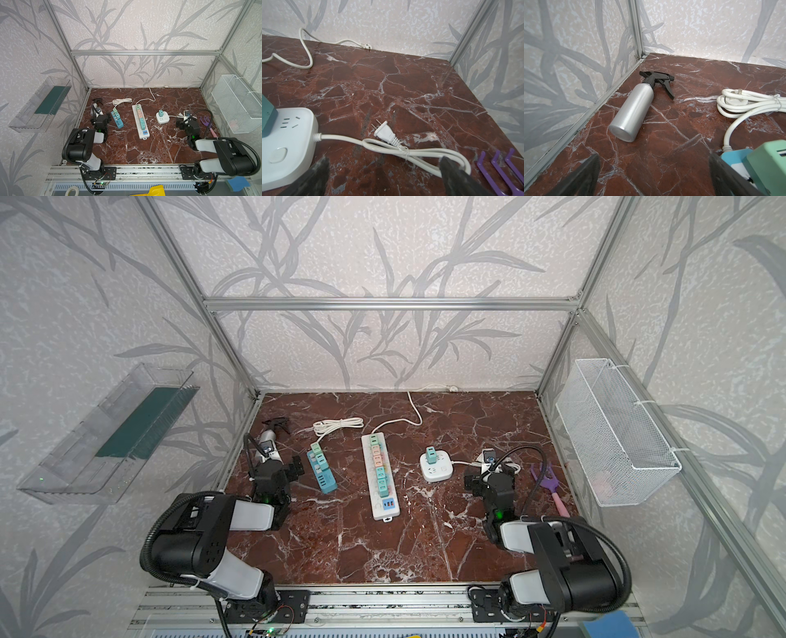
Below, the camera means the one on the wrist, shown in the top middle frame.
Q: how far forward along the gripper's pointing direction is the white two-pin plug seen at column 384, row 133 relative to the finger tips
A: Approx. 0.083 m.
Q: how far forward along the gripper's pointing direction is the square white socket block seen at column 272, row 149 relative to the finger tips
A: Approx. 0.040 m.
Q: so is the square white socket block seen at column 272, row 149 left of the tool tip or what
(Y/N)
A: Y
